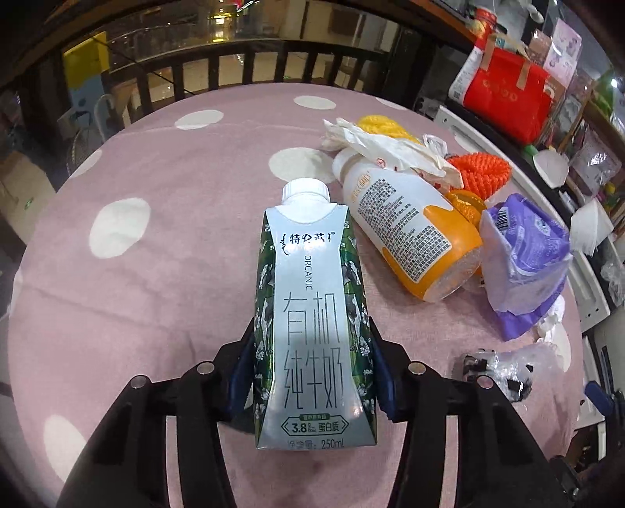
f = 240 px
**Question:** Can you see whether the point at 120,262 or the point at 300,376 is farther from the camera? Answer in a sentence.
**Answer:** The point at 120,262 is further away.

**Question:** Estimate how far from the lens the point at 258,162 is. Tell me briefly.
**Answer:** About 220mm from the camera.

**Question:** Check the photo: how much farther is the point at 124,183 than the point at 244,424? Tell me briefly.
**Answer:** Roughly 79mm.

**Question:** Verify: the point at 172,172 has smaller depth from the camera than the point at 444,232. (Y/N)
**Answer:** N

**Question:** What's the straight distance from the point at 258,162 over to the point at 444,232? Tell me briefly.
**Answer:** Around 184mm.

